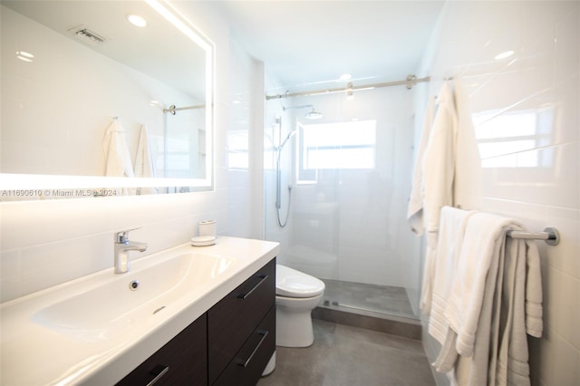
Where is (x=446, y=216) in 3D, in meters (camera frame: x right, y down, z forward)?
(0.75, 0.11, 1.10)

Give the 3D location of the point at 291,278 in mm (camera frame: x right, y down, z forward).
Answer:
(11, 687, 1844)

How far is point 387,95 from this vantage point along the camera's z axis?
7.73 ft

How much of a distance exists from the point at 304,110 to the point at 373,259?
1811 mm

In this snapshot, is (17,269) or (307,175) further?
(307,175)

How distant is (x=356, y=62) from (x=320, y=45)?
0.46m

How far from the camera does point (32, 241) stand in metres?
0.68

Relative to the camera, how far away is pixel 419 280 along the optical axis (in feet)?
6.71

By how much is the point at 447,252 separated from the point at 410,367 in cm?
108

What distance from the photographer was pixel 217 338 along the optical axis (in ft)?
2.62

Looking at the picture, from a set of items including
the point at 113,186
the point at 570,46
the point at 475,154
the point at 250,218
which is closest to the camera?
the point at 570,46

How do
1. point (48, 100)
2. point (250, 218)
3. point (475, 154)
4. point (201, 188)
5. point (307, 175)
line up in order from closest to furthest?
1. point (48, 100)
2. point (475, 154)
3. point (201, 188)
4. point (250, 218)
5. point (307, 175)

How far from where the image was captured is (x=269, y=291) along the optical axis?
4.03ft

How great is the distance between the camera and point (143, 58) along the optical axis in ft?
3.50

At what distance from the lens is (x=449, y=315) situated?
897mm

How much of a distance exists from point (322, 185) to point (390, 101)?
1.11 m

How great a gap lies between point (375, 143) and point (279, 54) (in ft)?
4.22

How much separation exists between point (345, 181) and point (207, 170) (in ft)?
5.18

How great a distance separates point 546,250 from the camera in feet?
2.14

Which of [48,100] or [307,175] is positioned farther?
[307,175]

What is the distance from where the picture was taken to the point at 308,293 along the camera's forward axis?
5.42 feet

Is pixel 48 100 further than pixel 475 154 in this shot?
No

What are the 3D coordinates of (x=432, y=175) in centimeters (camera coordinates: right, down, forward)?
(84, -10, 134)
